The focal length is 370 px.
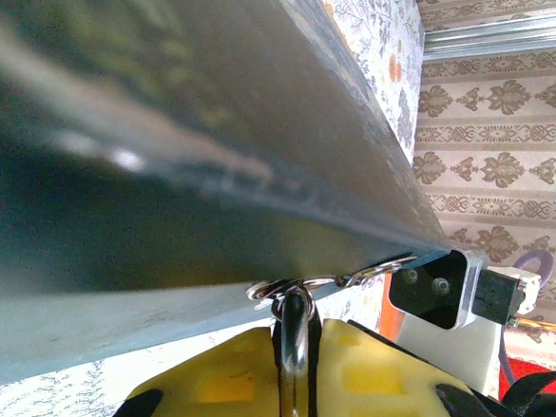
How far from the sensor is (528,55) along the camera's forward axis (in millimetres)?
682

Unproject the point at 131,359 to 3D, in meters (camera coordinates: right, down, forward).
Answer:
(-0.068, 0.071, 0.174)

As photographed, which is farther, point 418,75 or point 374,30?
point 418,75

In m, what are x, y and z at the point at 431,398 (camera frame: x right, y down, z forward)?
(0.025, 0.031, 0.059)

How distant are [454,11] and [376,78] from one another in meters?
0.345

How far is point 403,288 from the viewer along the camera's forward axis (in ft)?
0.650

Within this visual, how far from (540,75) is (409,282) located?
2.285 feet

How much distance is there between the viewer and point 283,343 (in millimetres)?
73

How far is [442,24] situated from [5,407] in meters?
0.839

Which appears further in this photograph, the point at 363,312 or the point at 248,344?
the point at 363,312

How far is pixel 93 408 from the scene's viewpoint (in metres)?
0.159

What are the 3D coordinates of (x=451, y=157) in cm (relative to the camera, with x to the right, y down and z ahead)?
(35.1, -10.4, 73.3)

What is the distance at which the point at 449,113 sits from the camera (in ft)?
2.439

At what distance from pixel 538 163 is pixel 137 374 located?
2.440 feet

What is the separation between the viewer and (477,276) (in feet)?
0.588

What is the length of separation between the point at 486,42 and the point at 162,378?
0.847 m

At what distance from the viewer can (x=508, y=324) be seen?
0.172m

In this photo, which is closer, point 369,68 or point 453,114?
point 369,68

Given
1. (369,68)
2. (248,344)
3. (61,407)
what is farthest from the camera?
(369,68)

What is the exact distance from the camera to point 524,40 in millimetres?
674

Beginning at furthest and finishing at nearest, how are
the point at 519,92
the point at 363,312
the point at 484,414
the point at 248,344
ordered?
the point at 519,92, the point at 363,312, the point at 248,344, the point at 484,414

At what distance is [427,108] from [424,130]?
47 millimetres

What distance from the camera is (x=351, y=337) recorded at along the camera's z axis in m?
0.082
